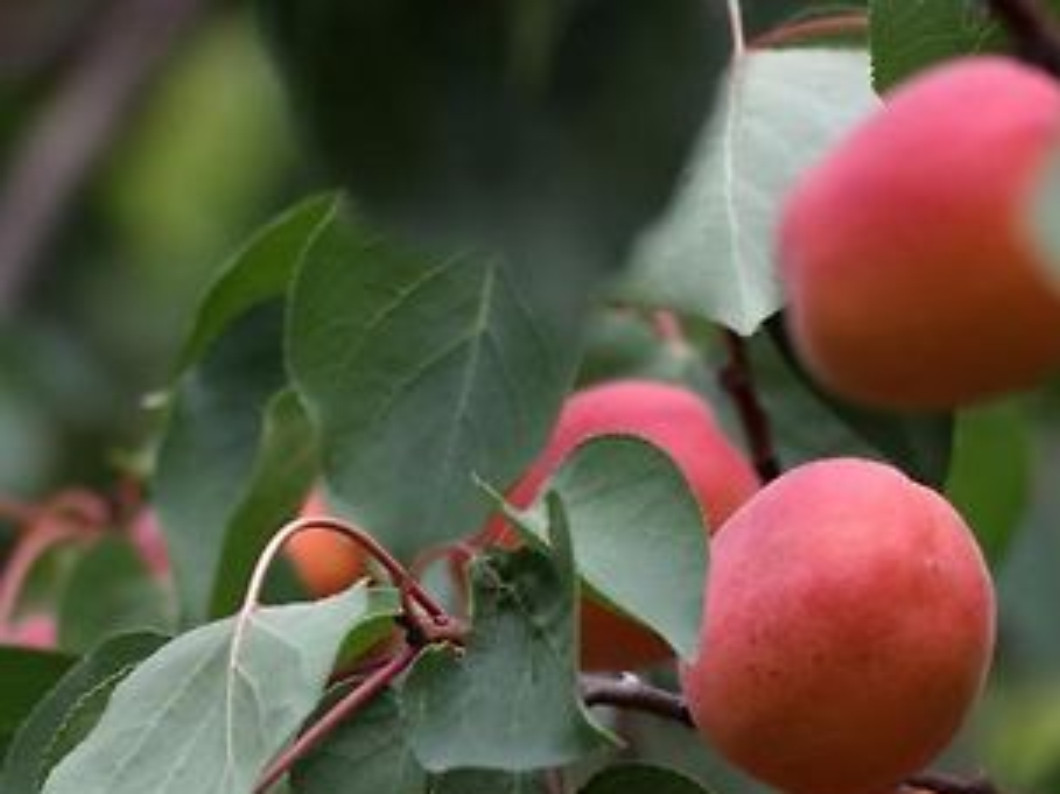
<question>please estimate depth for the apricot near (935, 243)
(A) 0.76 m
(B) 1.23 m</question>
<answer>(A) 0.76 m</answer>
